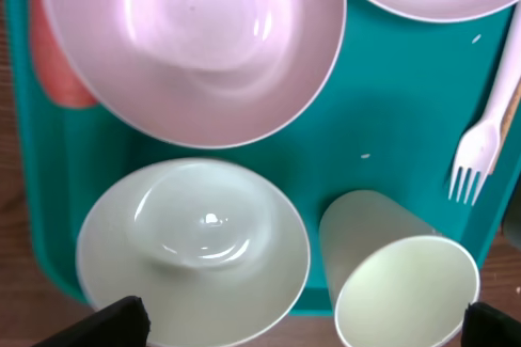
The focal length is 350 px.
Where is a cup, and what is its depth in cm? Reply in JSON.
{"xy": [404, 281], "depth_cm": 21.8}
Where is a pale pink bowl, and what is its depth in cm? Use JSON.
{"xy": [204, 106], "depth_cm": 18.7}
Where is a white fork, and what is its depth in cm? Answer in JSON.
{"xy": [479, 143], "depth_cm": 23.1}
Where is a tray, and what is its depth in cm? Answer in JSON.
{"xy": [394, 110], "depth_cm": 22.0}
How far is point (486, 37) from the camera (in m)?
0.212
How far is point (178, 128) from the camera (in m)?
0.166
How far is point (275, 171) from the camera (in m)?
0.222
